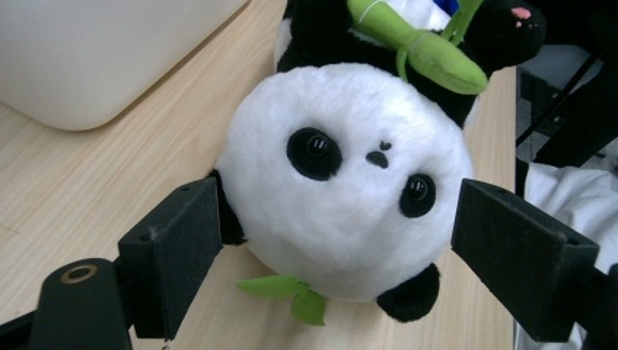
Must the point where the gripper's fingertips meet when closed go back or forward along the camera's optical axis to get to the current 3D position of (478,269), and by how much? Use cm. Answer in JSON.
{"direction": "back", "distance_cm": 2.4}

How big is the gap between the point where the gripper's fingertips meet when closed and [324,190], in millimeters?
22

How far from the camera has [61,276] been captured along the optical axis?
0.060 meters

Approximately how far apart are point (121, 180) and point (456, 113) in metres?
0.214

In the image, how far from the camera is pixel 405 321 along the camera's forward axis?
0.157m

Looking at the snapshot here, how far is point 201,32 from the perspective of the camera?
26.9 centimetres

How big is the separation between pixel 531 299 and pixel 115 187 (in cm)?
23.2

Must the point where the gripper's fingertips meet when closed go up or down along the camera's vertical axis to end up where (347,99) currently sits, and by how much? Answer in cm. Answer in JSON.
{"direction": "up", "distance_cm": 4.0}

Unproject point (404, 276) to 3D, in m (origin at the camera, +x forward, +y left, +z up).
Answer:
(0.150, -0.045, -0.048)

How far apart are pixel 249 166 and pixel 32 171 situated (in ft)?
0.556

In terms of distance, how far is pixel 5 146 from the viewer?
0.215 m

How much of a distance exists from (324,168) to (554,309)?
9.0 cm

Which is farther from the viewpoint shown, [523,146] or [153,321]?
[523,146]

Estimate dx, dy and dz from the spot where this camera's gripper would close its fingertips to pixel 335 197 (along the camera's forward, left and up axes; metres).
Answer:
(0.021, -0.002, -0.002)

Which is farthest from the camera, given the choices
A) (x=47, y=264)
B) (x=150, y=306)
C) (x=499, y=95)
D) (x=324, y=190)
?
(x=499, y=95)

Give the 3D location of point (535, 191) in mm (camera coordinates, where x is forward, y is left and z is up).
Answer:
(359, -259, -19)

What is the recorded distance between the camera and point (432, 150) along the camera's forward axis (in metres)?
0.139

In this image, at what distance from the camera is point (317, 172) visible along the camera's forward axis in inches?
5.43

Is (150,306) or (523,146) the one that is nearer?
(150,306)

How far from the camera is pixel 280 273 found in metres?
0.162

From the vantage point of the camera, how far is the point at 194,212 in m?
0.082

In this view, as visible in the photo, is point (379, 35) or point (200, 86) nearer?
point (379, 35)

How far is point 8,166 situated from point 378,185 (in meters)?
0.242

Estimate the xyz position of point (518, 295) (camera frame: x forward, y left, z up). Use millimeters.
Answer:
(75, -50, -29)

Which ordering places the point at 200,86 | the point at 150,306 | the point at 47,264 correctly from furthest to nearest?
the point at 200,86 → the point at 47,264 → the point at 150,306

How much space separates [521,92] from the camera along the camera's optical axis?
4.404 ft

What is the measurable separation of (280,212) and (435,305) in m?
0.135
